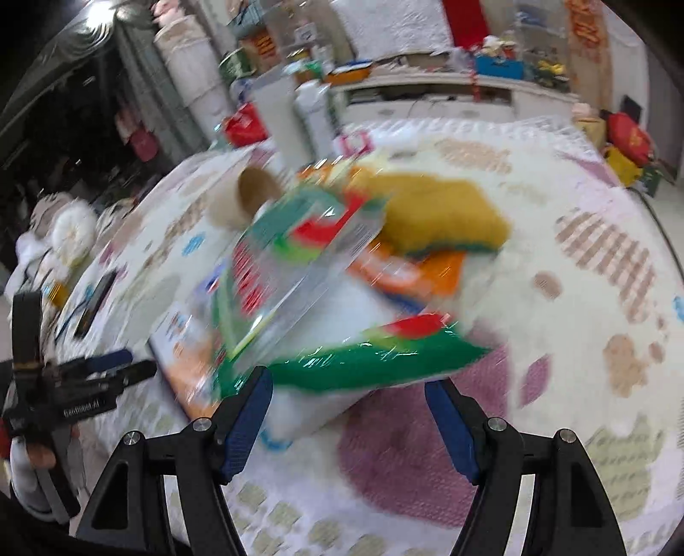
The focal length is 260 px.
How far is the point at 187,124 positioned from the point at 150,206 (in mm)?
1967

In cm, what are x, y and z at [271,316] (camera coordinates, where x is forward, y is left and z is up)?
(12.1, 3.4, -0.6)

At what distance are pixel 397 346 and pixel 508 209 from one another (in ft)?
0.675

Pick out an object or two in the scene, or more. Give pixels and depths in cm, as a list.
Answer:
- yellow sponge (444, 213): 15.1 cm
- green bag (354, 364): 9.5 cm

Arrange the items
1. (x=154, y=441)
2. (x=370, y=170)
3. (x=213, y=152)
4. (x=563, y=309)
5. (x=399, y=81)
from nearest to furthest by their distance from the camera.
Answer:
(x=154, y=441)
(x=563, y=309)
(x=370, y=170)
(x=213, y=152)
(x=399, y=81)

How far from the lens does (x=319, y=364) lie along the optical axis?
10.1cm

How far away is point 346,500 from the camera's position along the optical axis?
0.112 metres

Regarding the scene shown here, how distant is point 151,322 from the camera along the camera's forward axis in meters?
0.245

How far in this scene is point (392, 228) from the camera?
5.93 inches

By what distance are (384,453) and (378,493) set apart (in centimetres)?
2.3

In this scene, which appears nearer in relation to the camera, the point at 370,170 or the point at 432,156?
the point at 370,170

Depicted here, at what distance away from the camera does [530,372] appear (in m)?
0.124

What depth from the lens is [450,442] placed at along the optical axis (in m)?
0.079

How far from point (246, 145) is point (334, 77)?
94.1 centimetres

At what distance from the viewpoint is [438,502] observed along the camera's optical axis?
100 millimetres

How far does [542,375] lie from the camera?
12.0 cm

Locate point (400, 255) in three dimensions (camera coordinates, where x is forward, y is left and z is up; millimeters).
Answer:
(158, -34, 30)

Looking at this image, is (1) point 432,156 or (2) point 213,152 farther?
(2) point 213,152
